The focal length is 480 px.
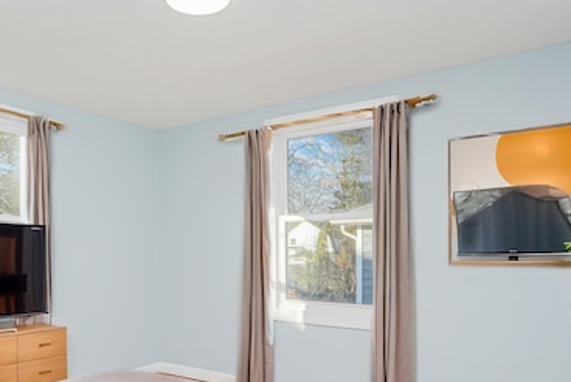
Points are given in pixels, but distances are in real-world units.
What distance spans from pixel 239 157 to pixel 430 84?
5.76 ft

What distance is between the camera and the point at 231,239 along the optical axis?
181 inches

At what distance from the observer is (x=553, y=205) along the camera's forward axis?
3.39m

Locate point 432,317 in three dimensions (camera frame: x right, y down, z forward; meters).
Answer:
(1.06, 0.95, 3.67)

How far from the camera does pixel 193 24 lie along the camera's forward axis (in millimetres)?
2900

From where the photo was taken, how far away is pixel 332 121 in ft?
14.0

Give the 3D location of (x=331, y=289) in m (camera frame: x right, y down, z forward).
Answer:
(0.37, 0.86, 4.17)

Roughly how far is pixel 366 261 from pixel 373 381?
941 millimetres

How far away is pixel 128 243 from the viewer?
4689 millimetres

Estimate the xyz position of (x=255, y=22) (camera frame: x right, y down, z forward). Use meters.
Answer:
(-0.20, -0.97, 2.93)

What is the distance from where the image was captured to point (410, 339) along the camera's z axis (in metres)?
3.67

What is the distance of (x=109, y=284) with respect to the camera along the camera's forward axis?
14.5 feet

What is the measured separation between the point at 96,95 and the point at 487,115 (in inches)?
119

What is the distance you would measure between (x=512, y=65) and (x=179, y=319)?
3.61 meters

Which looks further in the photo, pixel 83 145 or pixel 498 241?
pixel 83 145

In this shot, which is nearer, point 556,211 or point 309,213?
point 556,211

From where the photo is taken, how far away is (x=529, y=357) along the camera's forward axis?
11.0 ft

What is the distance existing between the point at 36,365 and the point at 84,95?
88.8 inches

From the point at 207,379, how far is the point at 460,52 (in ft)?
11.6

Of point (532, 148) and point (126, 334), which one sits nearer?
point (532, 148)

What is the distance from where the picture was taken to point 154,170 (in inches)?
202
